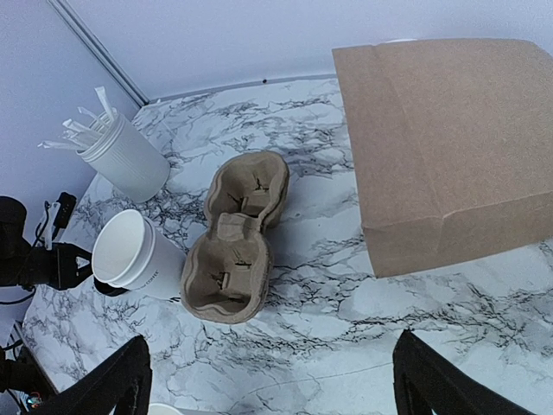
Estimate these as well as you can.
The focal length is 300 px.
How far away does the spot at pixel (217,194) sit from the point where this was shot? Tell me briefly. I'd estimate 375 mm.
Is the spot at pixel (126,130) less than 300 mm out from the lens? no
The spot at pixel (280,306) from the spot at pixel (54,362), distance? Tell me briefly. 474 mm or so.
What distance is the spot at pixel (280,306) from the camera at? Tell me briefly. The camera is 320 mm from the spot at pixel (280,306).
Is it more than 1000 mm from the camera to the spot at pixel (168,156)? no
